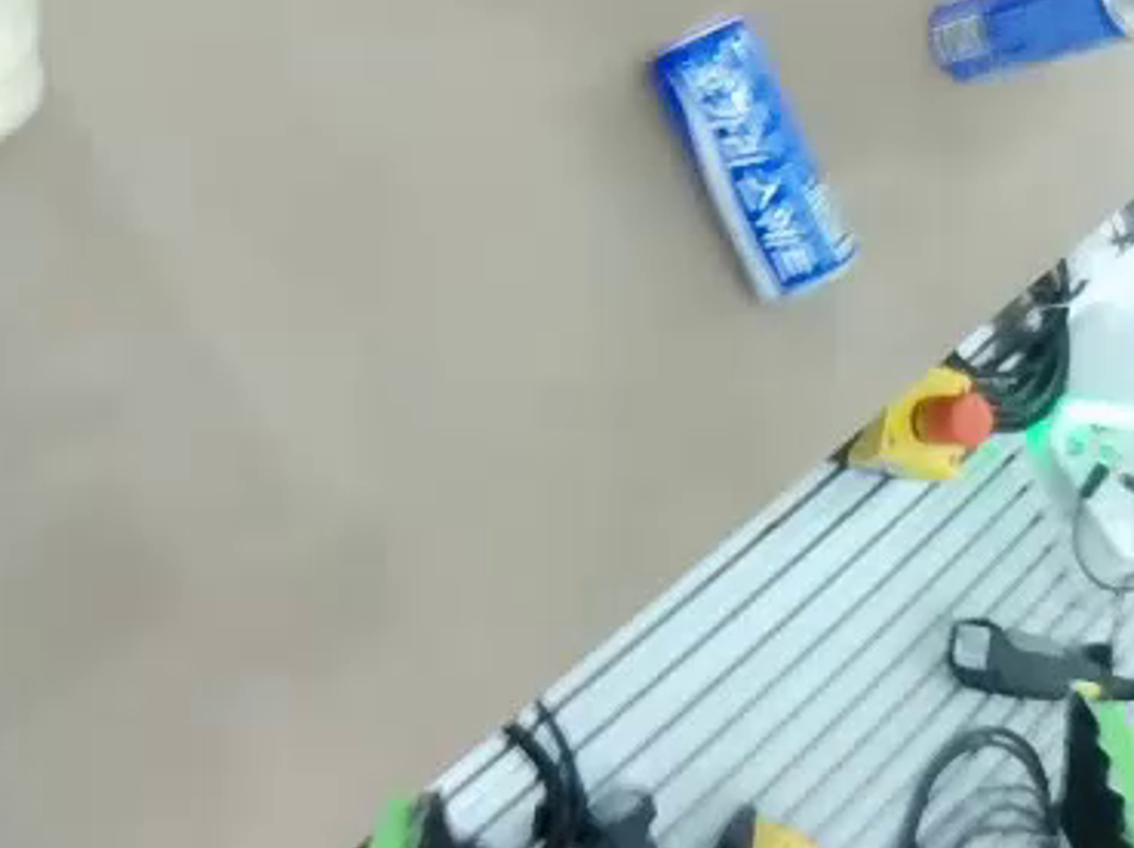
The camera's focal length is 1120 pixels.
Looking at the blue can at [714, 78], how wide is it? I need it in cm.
4.9
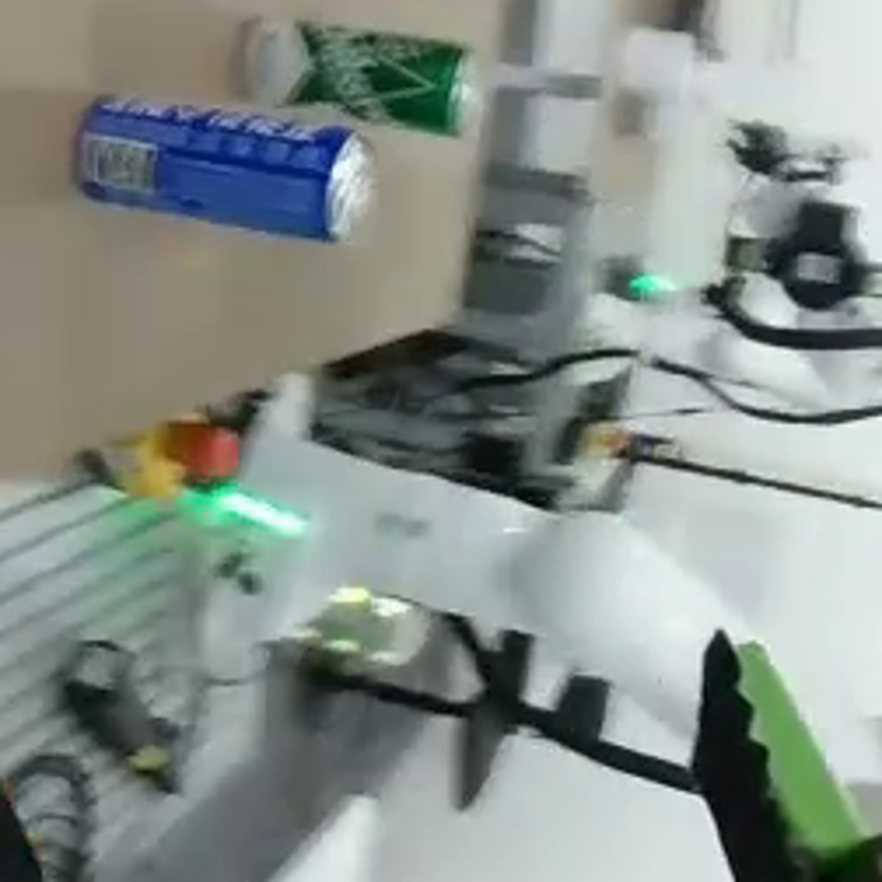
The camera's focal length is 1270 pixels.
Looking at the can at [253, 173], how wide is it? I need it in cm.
5.2
